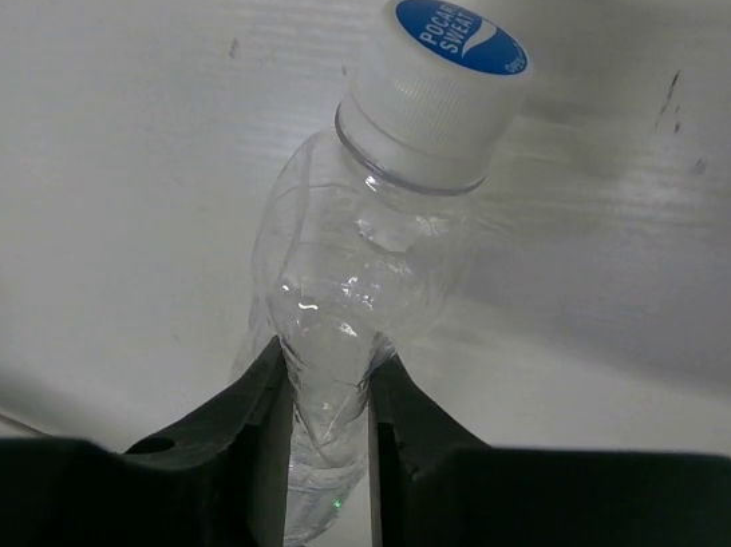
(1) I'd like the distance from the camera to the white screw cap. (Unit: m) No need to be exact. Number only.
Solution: 0.11
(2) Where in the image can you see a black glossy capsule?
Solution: Not visible
